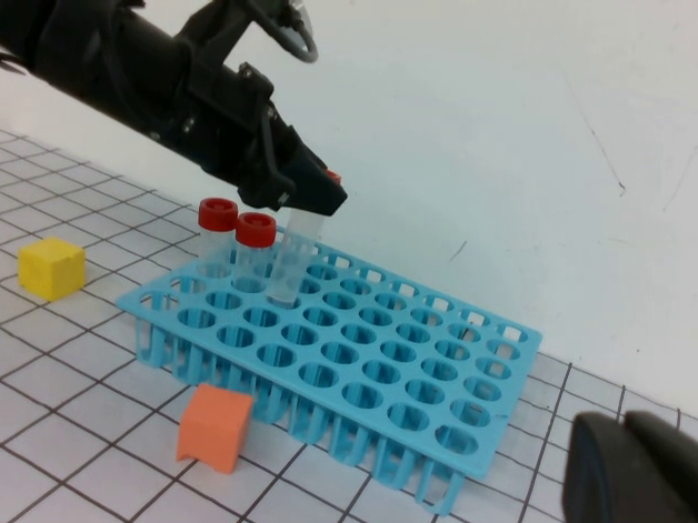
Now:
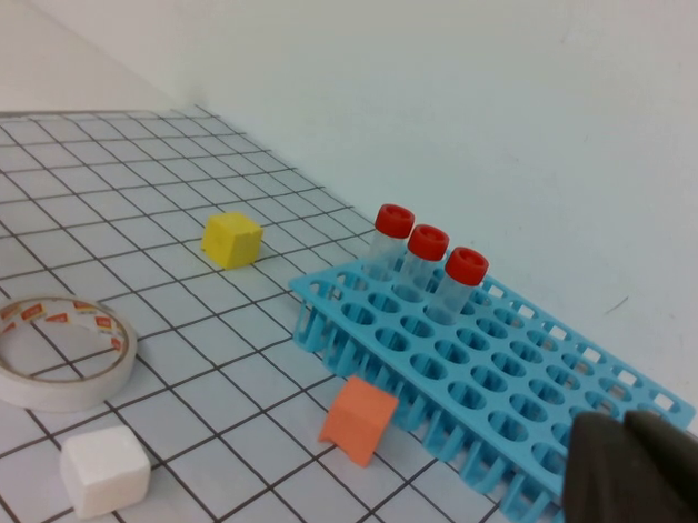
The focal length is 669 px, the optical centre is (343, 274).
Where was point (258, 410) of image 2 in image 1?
[106, 444]
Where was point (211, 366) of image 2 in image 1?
[47, 411]
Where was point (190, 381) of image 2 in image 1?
[24, 432]
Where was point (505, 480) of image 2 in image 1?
[372, 446]
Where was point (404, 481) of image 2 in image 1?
[274, 476]
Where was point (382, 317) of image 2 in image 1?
[224, 315]
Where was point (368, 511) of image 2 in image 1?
[239, 518]
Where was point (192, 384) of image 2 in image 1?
[27, 435]
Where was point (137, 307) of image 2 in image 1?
out of view
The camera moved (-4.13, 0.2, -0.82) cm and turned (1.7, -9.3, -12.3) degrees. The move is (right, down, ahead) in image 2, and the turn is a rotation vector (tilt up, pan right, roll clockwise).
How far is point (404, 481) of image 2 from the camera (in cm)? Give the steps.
In image 1: (274, 476)
Lens distortion: small
With the camera's turn undone = (274, 476) rotated by (-1.7, 9.3, 12.3) degrees = (338, 488)
Disparity in x = 338 - 404 = -66 px
Pixels from centre = 338 - 343 = -5 px
Depth = (focal length · move right - pixels from centre · move ahead) / disparity = (669 · (-4.13) - (-5) · (-0.82)) / (-66) = (-2762.97 - 4.1) / (-66) = -2767.07 / (-66) = 41.9 cm
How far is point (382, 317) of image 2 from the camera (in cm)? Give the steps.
In image 1: (224, 315)
Lens distortion: small
With the camera's turn undone = (224, 315) rotated by (-1.7, 9.3, 12.3) degrees = (325, 320)
Disparity in x = 325 - 382 = -57 px
Pixels from centre = 325 - 343 = -18 px
Depth = (focal length · move right - pixels from centre · move ahead) / disparity = (669 · (-4.13) - (-18) · (-0.82)) / (-57) = (-2762.97 - 14.76) / (-57) = -2777.73 / (-57) = 48.7 cm
